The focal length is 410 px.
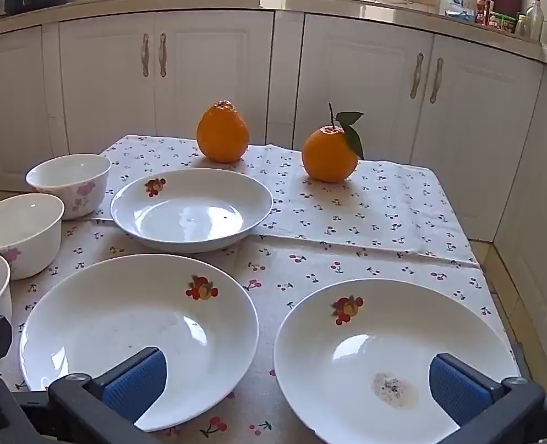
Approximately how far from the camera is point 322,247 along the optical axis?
44.2 centimetres

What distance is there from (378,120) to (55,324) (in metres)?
1.123

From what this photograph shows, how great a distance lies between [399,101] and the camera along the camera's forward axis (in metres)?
1.174

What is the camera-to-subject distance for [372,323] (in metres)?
0.330

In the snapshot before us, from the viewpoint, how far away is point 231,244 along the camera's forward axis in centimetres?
41.0

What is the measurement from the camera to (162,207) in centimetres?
49.6

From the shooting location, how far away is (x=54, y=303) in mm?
297

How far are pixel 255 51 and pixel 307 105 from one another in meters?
0.232

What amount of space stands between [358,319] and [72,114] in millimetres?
1368

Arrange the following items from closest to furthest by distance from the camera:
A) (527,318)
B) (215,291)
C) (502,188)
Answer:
1. (215,291)
2. (527,318)
3. (502,188)

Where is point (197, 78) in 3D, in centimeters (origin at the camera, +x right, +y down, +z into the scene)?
(-24.1, -45.4, 122.7)

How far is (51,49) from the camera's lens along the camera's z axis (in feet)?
3.975

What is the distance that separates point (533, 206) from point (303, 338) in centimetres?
110.8

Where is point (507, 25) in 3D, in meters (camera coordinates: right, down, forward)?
(0.850, -0.762, 1.226)

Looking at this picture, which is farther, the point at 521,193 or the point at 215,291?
the point at 521,193

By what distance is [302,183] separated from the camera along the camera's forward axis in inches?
23.09

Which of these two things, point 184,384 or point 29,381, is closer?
point 29,381

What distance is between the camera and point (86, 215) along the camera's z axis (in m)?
0.470

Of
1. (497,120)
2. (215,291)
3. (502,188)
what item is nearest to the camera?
(215,291)

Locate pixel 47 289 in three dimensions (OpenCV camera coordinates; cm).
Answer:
(-22.1, 6.0, 35.2)

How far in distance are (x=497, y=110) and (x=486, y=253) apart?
21.12 inches

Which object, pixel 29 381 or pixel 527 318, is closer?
pixel 29 381

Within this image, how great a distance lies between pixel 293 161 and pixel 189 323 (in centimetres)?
39.6
